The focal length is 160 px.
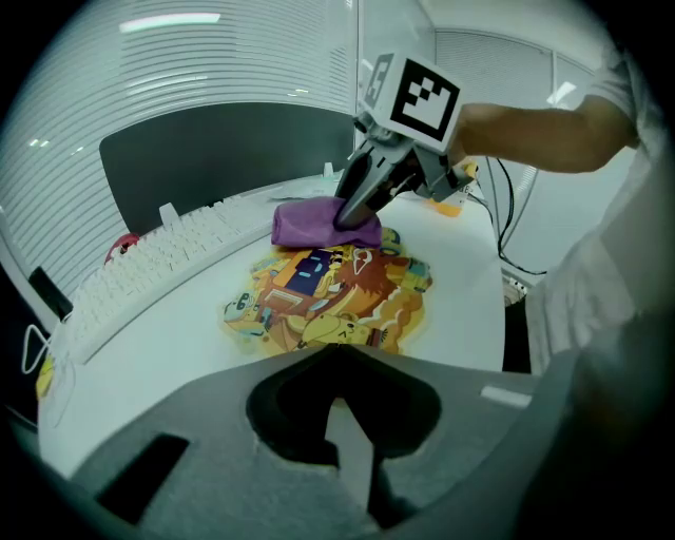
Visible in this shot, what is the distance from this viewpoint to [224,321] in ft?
0.38

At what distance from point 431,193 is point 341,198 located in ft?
0.37

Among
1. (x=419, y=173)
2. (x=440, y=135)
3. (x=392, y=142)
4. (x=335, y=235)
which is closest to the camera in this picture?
(x=440, y=135)

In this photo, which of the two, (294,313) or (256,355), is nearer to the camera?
(256,355)

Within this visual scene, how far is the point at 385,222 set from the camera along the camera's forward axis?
0.889 ft

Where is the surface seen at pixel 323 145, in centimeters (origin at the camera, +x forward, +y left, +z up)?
(50.4, 5.3, 45.8)

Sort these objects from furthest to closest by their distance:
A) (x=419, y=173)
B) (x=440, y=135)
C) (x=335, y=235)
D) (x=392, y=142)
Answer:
(x=335, y=235) → (x=419, y=173) → (x=392, y=142) → (x=440, y=135)

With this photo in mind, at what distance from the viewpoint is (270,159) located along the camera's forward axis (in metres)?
0.40

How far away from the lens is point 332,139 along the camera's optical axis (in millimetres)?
520

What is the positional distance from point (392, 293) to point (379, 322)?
0.119 ft

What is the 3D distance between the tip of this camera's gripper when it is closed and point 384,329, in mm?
32

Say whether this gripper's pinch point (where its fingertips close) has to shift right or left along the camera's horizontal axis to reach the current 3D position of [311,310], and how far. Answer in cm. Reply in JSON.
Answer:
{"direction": "left", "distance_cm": 3.0}

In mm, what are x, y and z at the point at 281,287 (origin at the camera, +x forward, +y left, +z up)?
(151, 56, -19)

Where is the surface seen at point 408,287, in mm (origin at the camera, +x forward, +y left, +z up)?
(155, -73, -20)

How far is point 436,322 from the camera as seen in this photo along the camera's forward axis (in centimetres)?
12.4

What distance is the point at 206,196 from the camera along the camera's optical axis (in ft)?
1.04

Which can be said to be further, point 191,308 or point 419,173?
point 419,173

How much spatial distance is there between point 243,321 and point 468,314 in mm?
210

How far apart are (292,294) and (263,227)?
0.451 ft

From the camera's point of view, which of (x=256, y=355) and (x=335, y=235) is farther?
(x=335, y=235)

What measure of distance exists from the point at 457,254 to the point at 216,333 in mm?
305

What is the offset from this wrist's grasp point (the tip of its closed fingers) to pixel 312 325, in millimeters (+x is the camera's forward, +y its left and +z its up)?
(12, 28, 8)

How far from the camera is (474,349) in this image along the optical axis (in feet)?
0.33

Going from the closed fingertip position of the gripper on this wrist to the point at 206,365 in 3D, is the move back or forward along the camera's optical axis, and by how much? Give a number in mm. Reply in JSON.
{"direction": "back", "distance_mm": 23}

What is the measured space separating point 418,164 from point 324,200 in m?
0.11

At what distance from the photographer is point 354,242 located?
20.5cm

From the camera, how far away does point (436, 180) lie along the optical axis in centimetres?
13.2
